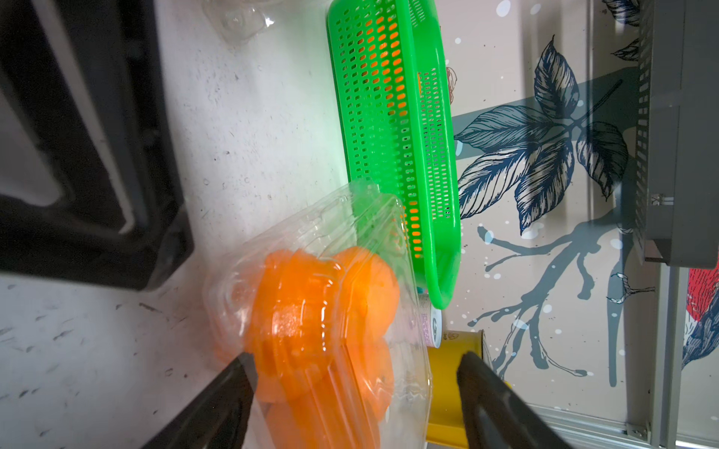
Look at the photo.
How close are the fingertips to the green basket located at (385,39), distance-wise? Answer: 25.9cm.
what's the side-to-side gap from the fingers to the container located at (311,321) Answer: Left by 2.3cm.
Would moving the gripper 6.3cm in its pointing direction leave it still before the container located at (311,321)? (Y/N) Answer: N.
